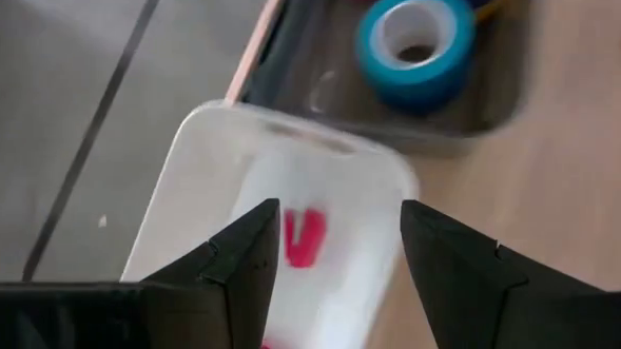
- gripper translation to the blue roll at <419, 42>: right by 2.2 inches; up by 2.1 inches; forward by 5.1 inches
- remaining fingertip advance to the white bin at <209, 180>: 4.5 inches
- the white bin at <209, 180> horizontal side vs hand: left
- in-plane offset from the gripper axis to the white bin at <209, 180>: left by 3.1 inches; down by 1.3 inches
